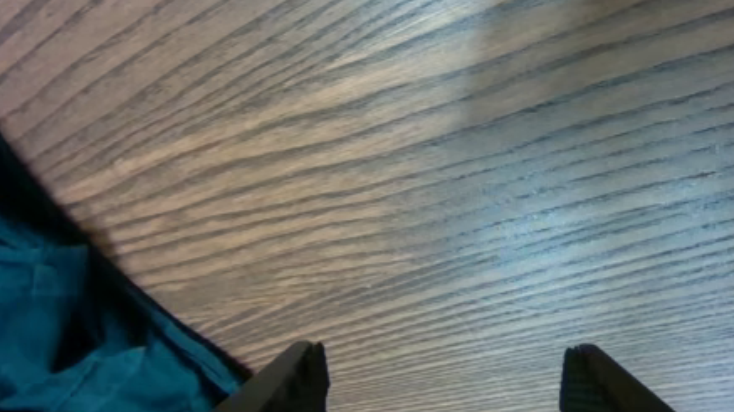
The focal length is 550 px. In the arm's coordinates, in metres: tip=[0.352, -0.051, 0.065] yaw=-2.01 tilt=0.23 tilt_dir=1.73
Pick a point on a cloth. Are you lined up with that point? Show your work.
Cloth: pixel (64, 379)
Going straight down, the gripper lands at: (492, 163)
Offset right in the picture ≈ -0.192 m
Offset up in the picture ≈ -0.134 m
Picture right, in the arm's axes = (cos(yaw), sin(yaw)) = (cos(-2.01), sin(-2.01)) = (-0.425, -0.905)
Picture up, in the arm's axes = (-sin(yaw), cos(yaw)) = (0.905, -0.425)
Move = offset right × picture right + offset up × picture up = -0.192 × (-0.425, -0.905) + (-0.134) × (0.905, -0.425) = (-0.040, 0.231) m
New position = tip + move = (0.352, -0.051) + (-0.040, 0.231) = (0.312, 0.180) m
Distance to move = √((-0.040)² + 0.231²) = 0.234 m
Lined up (within 0.02 m)? 0.234 ≥ 0.02, so no
